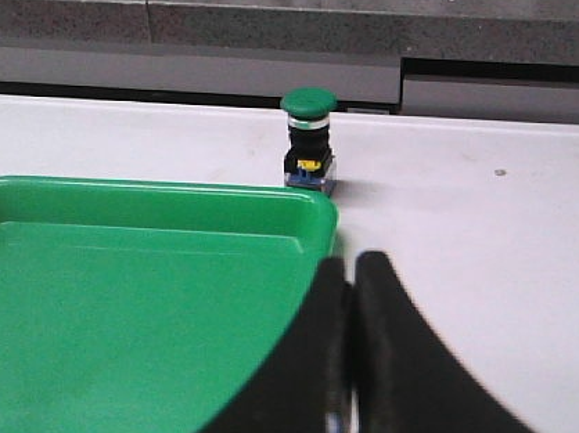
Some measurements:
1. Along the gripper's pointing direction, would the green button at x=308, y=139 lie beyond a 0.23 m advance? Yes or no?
yes
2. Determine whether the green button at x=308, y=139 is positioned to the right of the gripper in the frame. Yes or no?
no
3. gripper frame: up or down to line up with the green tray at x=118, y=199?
The gripper should go down.
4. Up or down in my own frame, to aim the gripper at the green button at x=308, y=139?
Move down.
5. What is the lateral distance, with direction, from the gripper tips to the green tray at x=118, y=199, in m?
Something like 0.154 m to the left.
